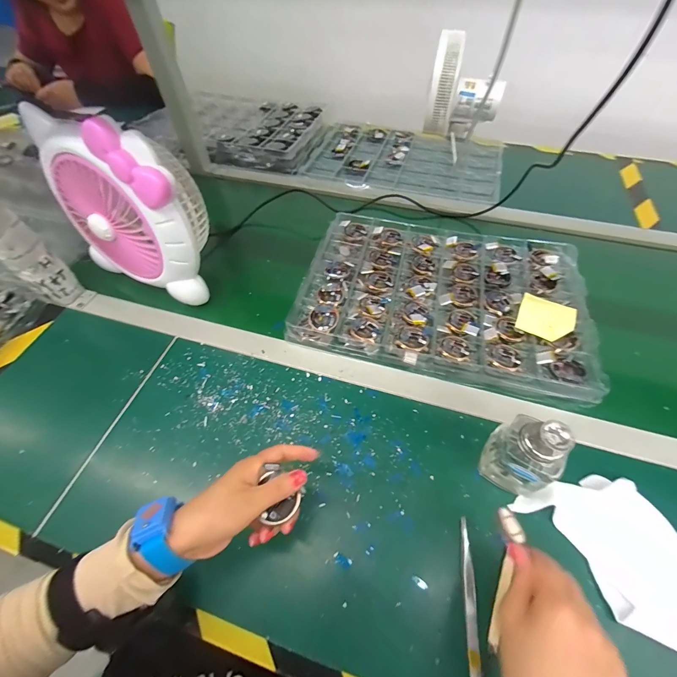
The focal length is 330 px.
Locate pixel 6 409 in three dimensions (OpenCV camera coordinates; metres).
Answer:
(-0.478, 0.103, 0.470)

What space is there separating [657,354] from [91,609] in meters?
1.026

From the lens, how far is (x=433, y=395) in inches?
17.74

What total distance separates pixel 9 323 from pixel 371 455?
0.573 m

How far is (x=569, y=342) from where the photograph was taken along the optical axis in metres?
0.471

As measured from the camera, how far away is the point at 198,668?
39.7 cm

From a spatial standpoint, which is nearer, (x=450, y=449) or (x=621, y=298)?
(x=450, y=449)

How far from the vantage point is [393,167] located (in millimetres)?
774

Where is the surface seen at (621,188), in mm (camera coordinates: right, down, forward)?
(625, -331, 722)

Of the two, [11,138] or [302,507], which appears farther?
[11,138]

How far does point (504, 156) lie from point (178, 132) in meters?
0.743

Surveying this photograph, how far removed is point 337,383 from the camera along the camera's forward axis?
46.3cm

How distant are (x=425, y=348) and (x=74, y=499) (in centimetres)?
47.3

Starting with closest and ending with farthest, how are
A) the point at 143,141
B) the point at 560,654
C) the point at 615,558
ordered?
the point at 560,654 < the point at 615,558 < the point at 143,141

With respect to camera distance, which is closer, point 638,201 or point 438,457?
point 438,457

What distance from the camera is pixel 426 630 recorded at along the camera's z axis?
0.312 m

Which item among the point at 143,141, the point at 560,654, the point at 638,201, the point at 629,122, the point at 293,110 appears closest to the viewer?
the point at 560,654

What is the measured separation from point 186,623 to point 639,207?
3.344ft

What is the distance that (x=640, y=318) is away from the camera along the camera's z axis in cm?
74.3

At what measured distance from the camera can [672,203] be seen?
2.337ft

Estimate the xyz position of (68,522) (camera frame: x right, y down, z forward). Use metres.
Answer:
(-0.308, 0.210, 0.372)

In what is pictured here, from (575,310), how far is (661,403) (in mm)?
443

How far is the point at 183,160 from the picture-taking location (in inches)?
30.18
